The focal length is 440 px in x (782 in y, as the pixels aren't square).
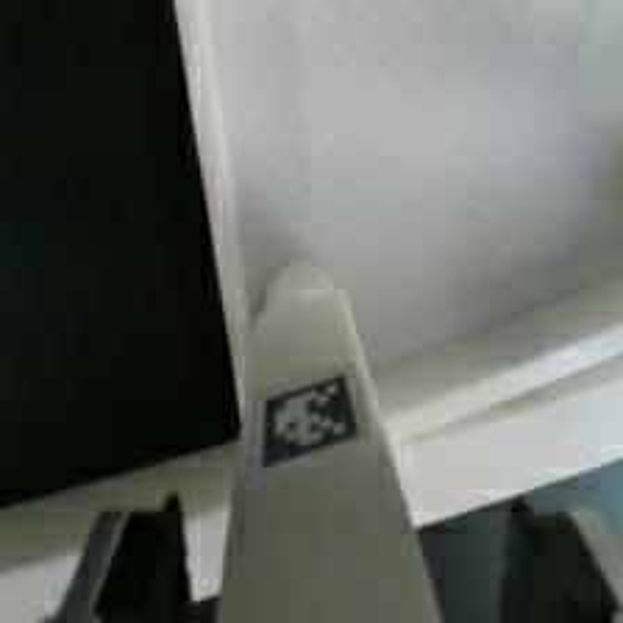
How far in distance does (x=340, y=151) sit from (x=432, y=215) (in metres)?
0.041

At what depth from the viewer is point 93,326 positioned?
0.573ft

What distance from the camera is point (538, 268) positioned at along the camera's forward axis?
0.616 feet

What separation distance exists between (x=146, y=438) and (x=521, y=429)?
15.1 cm

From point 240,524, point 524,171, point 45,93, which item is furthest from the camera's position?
point 524,171

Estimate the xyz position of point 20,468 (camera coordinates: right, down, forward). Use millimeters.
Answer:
(-122, 38, 182)

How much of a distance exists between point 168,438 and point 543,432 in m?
0.151

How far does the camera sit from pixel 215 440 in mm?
188

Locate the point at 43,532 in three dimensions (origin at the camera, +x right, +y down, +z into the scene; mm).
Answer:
(-105, 49, 169)

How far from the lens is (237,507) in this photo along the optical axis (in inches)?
3.26

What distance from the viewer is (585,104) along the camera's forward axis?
6.98 inches

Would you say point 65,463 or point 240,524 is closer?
point 240,524

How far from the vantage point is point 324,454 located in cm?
9.1

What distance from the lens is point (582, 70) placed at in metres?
0.175

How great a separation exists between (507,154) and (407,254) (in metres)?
0.046

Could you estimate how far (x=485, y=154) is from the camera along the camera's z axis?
17.7 centimetres

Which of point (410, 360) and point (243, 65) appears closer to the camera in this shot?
point (243, 65)

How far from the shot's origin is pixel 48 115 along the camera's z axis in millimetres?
160

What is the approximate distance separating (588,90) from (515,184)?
0.113 feet

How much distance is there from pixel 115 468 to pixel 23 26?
0.101 metres

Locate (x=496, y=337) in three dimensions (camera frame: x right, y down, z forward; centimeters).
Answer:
(7.6, 0.7, 18.5)

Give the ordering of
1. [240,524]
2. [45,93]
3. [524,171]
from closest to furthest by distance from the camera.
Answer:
[240,524] → [45,93] → [524,171]
